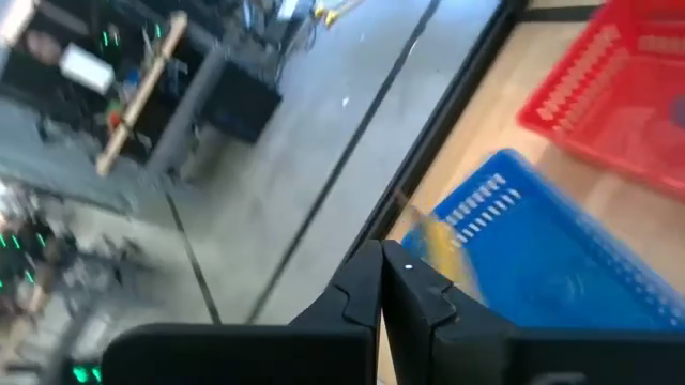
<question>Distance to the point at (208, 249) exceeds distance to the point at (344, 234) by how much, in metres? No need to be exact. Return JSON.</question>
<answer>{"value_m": 1.0}</answer>
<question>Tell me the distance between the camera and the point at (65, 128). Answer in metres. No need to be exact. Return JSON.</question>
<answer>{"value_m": 2.9}</answer>
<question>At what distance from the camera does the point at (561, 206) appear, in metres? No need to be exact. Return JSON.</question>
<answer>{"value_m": 0.2}</answer>
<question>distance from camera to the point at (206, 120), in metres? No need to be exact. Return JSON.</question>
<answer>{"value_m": 2.5}</answer>
